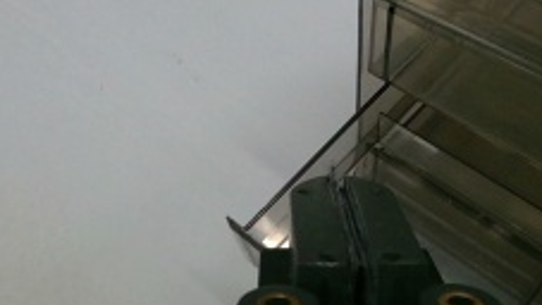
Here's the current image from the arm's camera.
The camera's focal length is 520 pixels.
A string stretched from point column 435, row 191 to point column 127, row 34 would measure 204 mm.
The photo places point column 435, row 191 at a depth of 187 mm.
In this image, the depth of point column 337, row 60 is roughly 276 mm.
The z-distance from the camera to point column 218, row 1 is 316 mm.
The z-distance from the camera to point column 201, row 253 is 218 mm.
